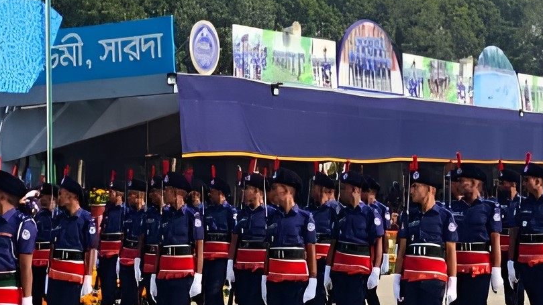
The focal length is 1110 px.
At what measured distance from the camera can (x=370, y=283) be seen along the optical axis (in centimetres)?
1182

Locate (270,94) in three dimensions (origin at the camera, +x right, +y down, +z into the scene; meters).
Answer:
(-0.01, -1.44, 27.65)

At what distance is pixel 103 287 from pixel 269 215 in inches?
210

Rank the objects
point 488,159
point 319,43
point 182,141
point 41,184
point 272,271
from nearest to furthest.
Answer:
1. point 272,271
2. point 41,184
3. point 182,141
4. point 319,43
5. point 488,159

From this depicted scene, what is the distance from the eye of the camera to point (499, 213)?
39.5 feet

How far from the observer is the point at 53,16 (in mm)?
23220

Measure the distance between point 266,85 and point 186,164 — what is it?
307cm

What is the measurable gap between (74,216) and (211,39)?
15.0 m

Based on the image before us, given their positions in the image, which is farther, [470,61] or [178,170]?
[470,61]

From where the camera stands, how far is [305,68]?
29.6 m

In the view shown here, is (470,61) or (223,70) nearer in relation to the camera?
(470,61)

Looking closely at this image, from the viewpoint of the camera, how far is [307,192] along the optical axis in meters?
30.5

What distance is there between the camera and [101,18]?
223 ft

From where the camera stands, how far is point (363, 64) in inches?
1252

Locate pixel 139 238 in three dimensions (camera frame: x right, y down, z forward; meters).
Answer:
(-1.52, 1.00, 12.80)

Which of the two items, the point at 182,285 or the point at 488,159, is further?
the point at 488,159

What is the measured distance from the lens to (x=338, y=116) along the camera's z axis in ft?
97.6

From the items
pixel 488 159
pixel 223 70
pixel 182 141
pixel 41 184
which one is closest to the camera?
pixel 41 184

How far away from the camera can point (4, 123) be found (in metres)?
30.0

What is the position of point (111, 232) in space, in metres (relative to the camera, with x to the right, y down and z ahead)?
(-2.30, 1.15, 15.99)

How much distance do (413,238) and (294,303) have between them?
1.40 m

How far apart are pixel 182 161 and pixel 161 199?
643 inches

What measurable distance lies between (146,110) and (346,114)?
5.52 meters
